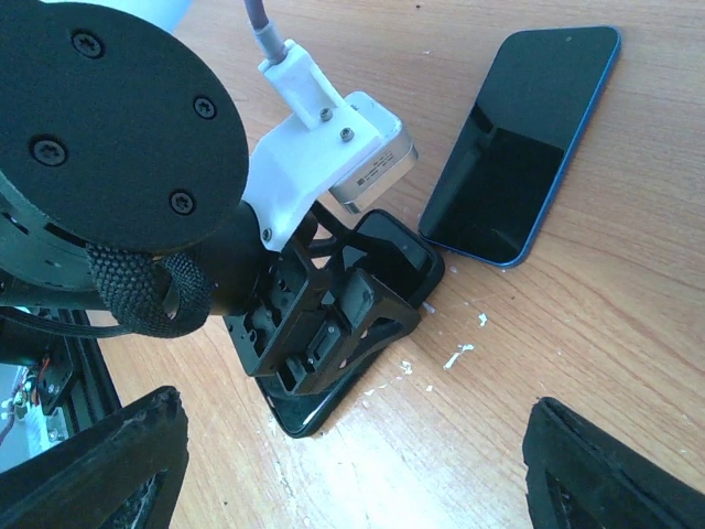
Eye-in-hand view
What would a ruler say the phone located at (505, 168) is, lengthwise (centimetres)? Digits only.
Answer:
14.8
